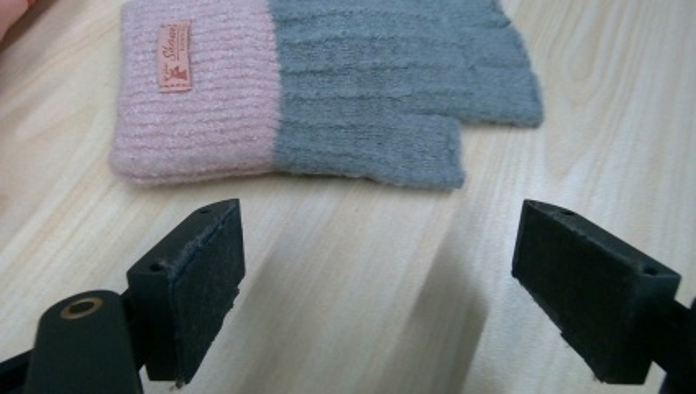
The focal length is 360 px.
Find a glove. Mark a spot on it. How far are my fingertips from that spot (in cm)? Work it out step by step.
Where the fingertips would meet: at (378, 220), depth ≈ 11.4 cm
Glove: at (338, 86), depth ≈ 13.0 cm
Forward = object depth - fingertip depth = 13.0 - 11.4 = 1.6 cm
Right of the fingertips ≈ -1.3 cm
Down from the fingertips ≈ -4.8 cm
Total distance = √(forward² + right² + down²) = √(1.6² + (-1.3)² + (-4.8)²) = 5.2 cm
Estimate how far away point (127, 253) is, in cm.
11.4
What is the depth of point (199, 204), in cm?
12.2
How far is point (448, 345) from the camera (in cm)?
10.8
